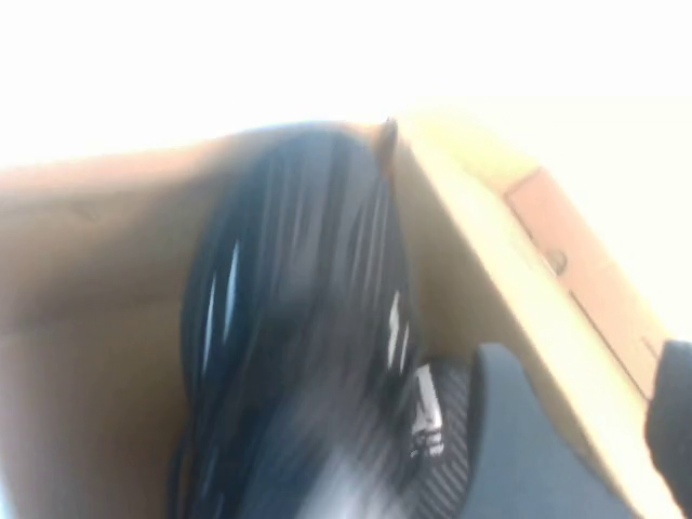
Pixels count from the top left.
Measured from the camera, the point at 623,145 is 46.9 cm away.
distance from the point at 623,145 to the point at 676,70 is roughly 6.0 cm
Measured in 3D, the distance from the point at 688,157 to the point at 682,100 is 3.8 cm.
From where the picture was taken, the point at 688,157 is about 43.6 cm away.
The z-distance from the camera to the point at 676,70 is 43.0 cm.
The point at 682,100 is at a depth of 43.1 cm.
